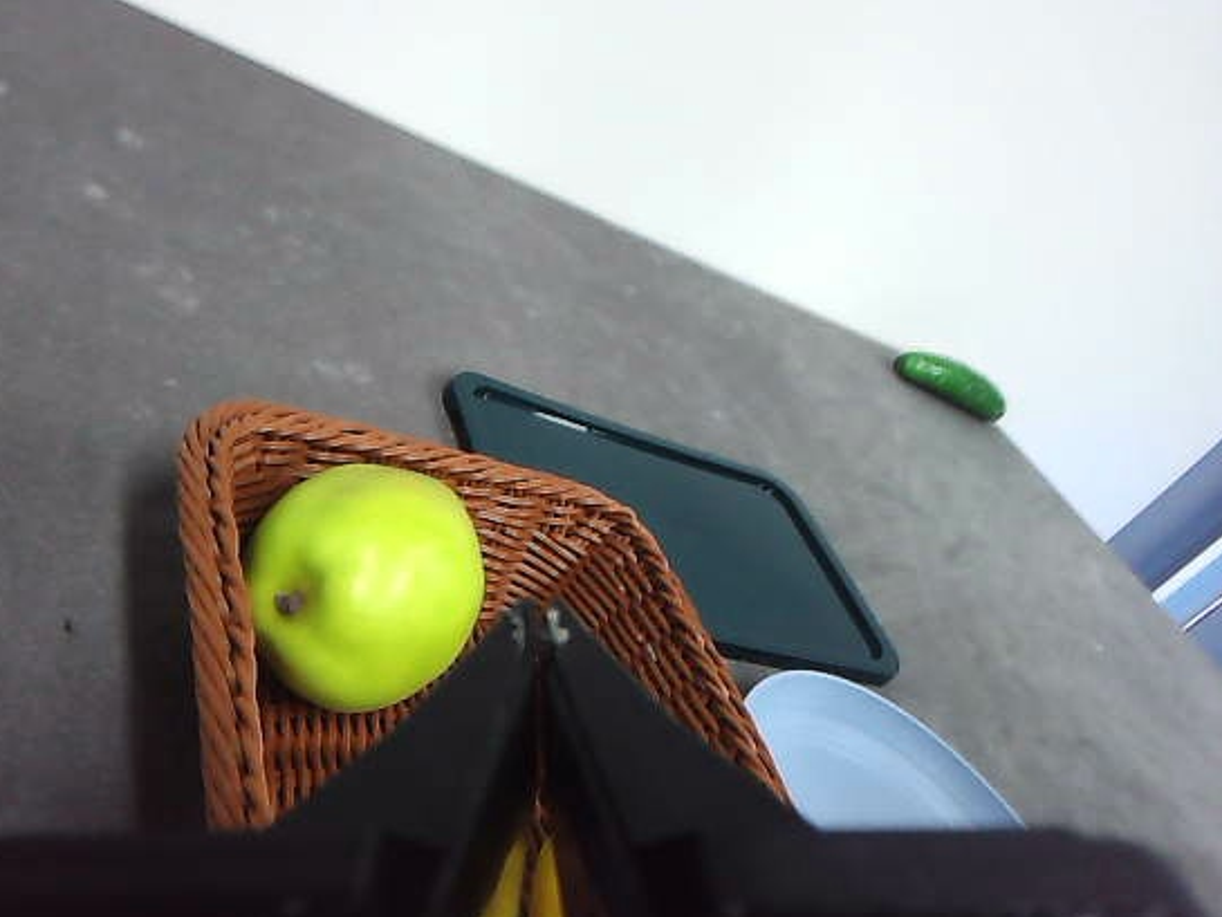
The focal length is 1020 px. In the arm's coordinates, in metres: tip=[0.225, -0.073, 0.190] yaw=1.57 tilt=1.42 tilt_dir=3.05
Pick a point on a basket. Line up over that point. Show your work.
Basket: at (234, 633)
Going straight down, the gripper lands: below the picture
Gap right in the picture: about -0.021 m
Gap up in the picture: about 0.102 m
Picture right, in the arm's axes = (cos(yaw), sin(yaw)) = (cos(1.57), sin(1.57)) = (0.001, 1.000)
Picture up, in the arm's axes = (-sin(yaw), cos(yaw)) = (-1.000, 0.001)
Move = gap right * picture right + gap up * picture up = -0.021 * (0.001, 1.000) + 0.102 * (-1.000, 0.001) = (-0.102, -0.021) m
Goal = tip + move = (0.225, -0.073) + (-0.102, -0.021) = (0.123, -0.094) m
Length of the move = sqrt((-0.102)^2 + (-0.021)^2) = 0.104 m
Lined up already (within 0.02 m)? 0.104 >= 0.02, so no
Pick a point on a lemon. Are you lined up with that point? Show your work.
Lemon: at (505, 915)
Going straight down, the gripper lands: below the picture
Gap right in the picture: about 0.000 m
Gap up in the picture: about -0.027 m (measured parallel to the ground, though from here the point appears above the landing spot)
Picture right, in the arm's axes = (cos(yaw), sin(yaw)) = (cos(1.57), sin(1.57)) = (0.001, 1.000)
Picture up, in the arm's axes = (-sin(yaw), cos(yaw)) = (-1.000, 0.001)
Move = gap right * picture right + gap up * picture up = 0.000 * (0.001, 1.000) + (-0.027) * (-1.000, 0.001) = (0.027, 0.000) m
Goal = tip + move = (0.225, -0.073) + (0.027, 0.000) = (0.252, -0.073) m
Length of the move = sqrt(0.027^2 + 0.000^2) = 0.027 m
Lined up (within 0.02 m)? 0.027 >= 0.02, so no
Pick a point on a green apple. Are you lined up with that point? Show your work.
Green apple: at (368, 588)
Going straight down, the gripper lands: below the picture
Gap right in the picture: about 0.008 m
Gap up in the picture: about 0.128 m
Picture right, in the arm's axes = (cos(yaw), sin(yaw)) = (cos(1.57), sin(1.57)) = (0.001, 1.000)
Picture up, in the arm's axes = (-sin(yaw), cos(yaw)) = (-1.000, 0.001)
Move = gap right * picture right + gap up * picture up = 0.008 * (0.001, 1.000) + 0.128 * (-1.000, 0.001) = (-0.128, 0.008) m
Goal = tip + move = (0.225, -0.073) + (-0.128, 0.008) = (0.097, -0.065) m
Length of the move = sqrt((-0.128)^2 + 0.008^2) = 0.128 m
Lined up (within 0.02 m)? 0.128 >= 0.02, so no
